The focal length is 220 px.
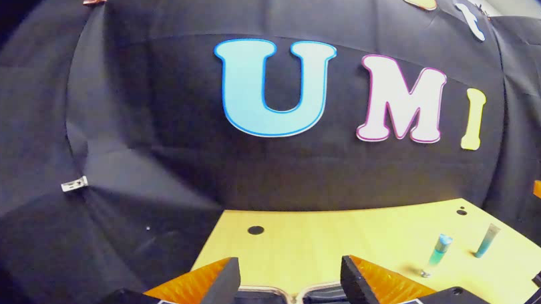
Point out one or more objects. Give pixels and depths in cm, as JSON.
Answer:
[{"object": "wooden table", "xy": [317, 245], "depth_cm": 55.0}]

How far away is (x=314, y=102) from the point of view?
22.44 inches

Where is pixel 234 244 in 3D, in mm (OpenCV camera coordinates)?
(-110, 296, 558)

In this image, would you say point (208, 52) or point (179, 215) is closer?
point (208, 52)

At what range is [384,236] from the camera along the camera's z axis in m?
0.566

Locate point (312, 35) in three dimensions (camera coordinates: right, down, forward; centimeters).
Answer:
(10.7, -37.3, 51.8)

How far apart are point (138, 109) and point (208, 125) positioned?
0.770 ft

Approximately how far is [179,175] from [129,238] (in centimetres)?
29.1

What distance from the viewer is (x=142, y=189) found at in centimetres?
58.4

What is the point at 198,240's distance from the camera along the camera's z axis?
71.3 centimetres

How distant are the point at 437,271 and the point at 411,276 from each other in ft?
0.283

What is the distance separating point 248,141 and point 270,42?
1.068 ft

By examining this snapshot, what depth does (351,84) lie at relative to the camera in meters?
0.566

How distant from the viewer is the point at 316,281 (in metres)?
0.400

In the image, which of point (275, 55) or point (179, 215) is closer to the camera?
point (275, 55)

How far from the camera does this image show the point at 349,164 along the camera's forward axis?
0.655 m

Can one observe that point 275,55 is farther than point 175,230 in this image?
No

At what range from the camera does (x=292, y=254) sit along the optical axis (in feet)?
1.680
